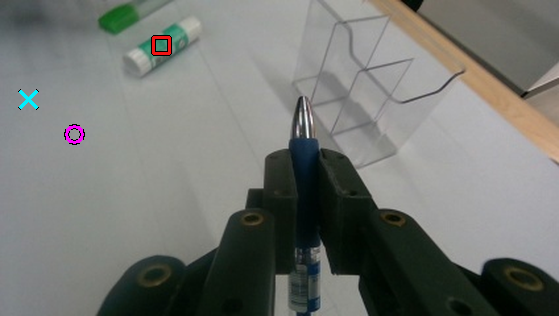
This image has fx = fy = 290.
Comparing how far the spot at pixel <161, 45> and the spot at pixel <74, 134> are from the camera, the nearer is the spot at pixel <74, 134>.
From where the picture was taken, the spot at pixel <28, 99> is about twenty-six centimetres away.
